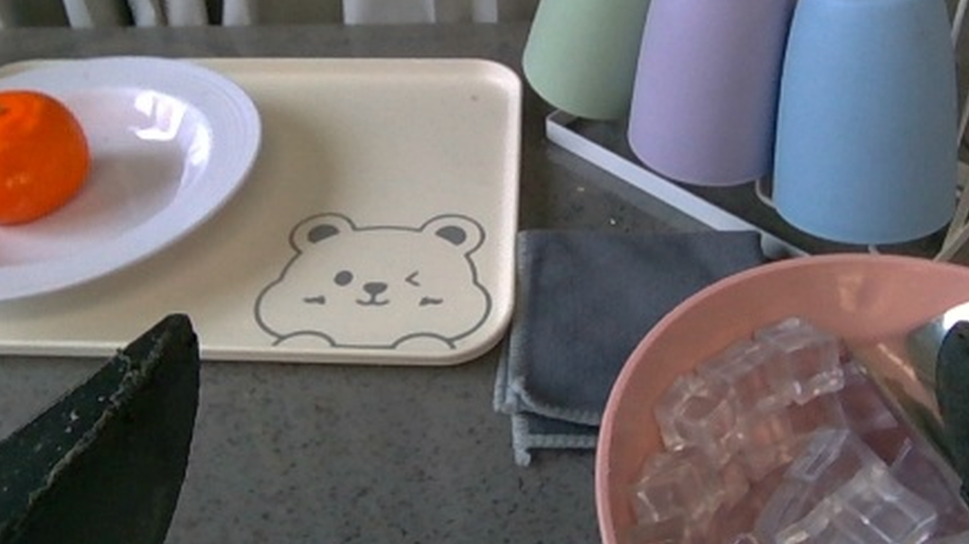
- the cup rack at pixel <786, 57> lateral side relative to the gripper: right
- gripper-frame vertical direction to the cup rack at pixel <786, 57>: down
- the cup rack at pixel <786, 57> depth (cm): 38.9
